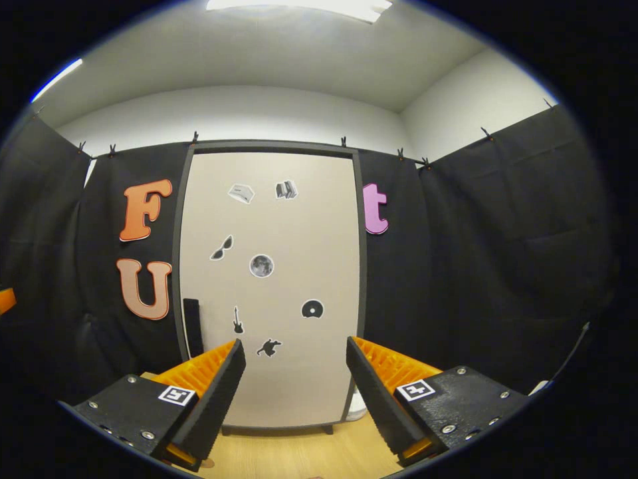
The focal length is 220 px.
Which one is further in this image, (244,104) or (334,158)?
(244,104)

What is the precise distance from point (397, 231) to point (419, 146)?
4.668ft

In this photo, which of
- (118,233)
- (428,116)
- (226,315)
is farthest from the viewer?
(428,116)

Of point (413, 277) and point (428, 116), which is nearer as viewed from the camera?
point (413, 277)

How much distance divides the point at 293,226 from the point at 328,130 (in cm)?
156.4

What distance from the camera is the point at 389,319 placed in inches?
42.44

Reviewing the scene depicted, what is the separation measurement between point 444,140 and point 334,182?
1843 millimetres

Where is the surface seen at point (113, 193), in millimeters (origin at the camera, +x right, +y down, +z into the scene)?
(-1076, -299, 698)

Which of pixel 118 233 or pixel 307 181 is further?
pixel 118 233

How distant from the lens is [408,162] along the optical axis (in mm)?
1333

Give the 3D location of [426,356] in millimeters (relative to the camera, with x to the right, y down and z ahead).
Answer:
(727, 825, 1037)

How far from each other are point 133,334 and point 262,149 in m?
1.136

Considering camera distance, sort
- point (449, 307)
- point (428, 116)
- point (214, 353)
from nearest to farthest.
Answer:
point (214, 353), point (449, 307), point (428, 116)

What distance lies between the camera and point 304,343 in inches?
16.01

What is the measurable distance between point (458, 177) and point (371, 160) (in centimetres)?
57.1

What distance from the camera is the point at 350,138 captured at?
1665 mm

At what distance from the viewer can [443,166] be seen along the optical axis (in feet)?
3.702

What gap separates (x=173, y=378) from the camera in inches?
2.74

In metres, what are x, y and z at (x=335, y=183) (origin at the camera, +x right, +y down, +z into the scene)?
(0.039, -0.143, 0.461)

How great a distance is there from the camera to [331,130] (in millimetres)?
1607

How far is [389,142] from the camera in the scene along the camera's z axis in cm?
187.2

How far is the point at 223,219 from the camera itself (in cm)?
40.3

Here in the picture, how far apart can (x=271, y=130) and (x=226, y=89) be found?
695 millimetres
